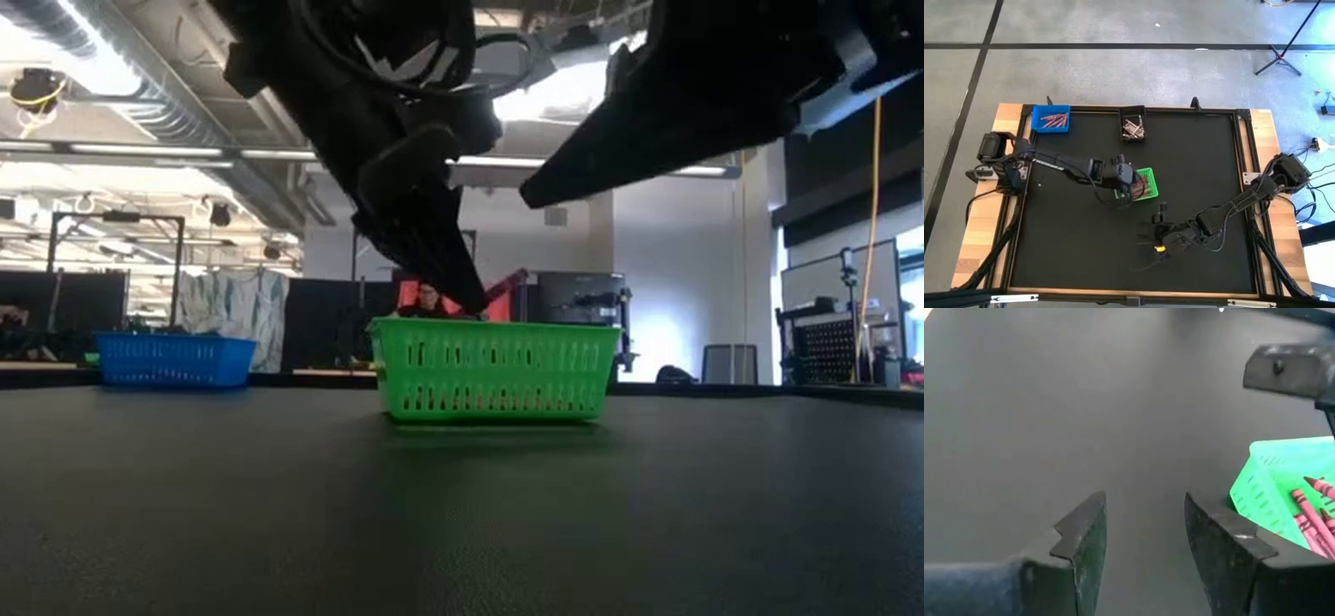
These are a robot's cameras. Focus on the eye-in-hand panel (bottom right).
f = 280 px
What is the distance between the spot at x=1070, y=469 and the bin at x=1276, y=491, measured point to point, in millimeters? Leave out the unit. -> 149
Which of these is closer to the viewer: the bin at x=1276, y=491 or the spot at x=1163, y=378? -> bin at x=1276, y=491
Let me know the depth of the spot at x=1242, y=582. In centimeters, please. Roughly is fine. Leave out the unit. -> 7
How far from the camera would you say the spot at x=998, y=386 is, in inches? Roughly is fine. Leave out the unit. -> 10
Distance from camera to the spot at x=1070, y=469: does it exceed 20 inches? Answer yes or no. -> No.
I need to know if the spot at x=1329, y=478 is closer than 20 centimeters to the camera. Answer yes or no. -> No.
